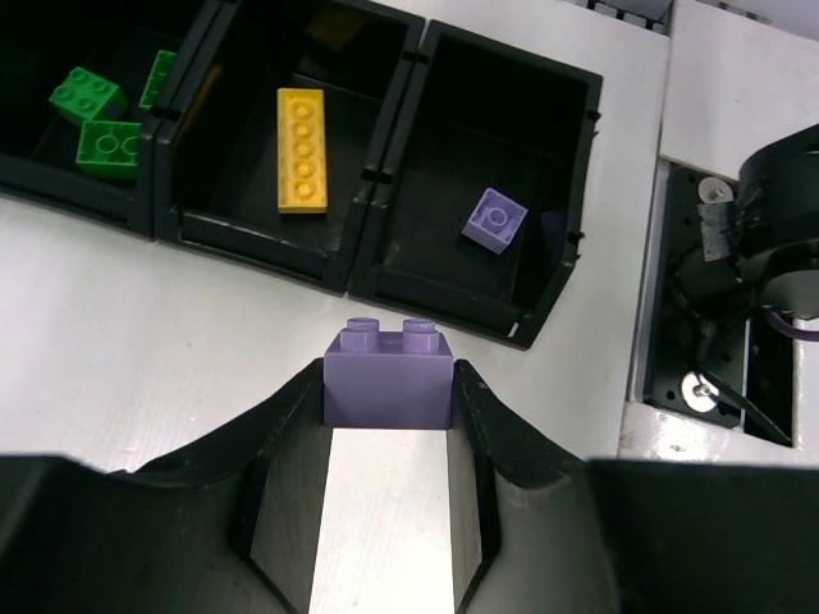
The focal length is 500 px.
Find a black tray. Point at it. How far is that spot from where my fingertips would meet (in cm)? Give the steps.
Where the fingertips would meet: pixel (385, 371), depth ≈ 14.9 cm
Black tray: pixel (495, 115), depth ≈ 36.4 cm
Ahead = object depth − fingertip depth = 36.4 − 14.9 = 21.5 cm
Right of the fingertips ≈ 7.2 cm
Down from the fingertips ≈ -16.2 cm
Total distance = √(ahead² + right² + down²) = √(21.5² + 7.2² + (-16.2)²) = 27.9 cm
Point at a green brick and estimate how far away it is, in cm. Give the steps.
Position in the image: (86, 96)
Opposite edges: (71, 121), (106, 80)
Size in the image = √((106 − 71)² + (121 − 80)²) = 54 px
True size ≈ 3.5 cm
Distance from the camera = focal length × true size ÷ size in the image = 500 × 3.5 ÷ 54 = 32.4 cm
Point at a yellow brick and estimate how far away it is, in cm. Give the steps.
Position in the image: (302, 159)
Opposite edges: (278, 150), (324, 150)
Size in the image = 324 − 278 = 46 px
True size ≈ 3.1 cm
Distance from the camera = focal length × true size ÷ size in the image = 500 × 3.1 ÷ 46 = 33.7 cm
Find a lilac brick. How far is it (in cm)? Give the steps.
Position in the image: (388, 380)
Opposite edges: (324, 372), (452, 374)
Size in the image = √((452 − 324)² + (374 − 372)²) = 128 px
True size ≈ 3.1 cm
Distance from the camera = focal length × true size ÷ size in the image = 500 × 3.1 ÷ 128 = 12.1 cm
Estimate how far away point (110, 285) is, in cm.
31.5
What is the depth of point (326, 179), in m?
0.354
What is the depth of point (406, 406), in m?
0.122
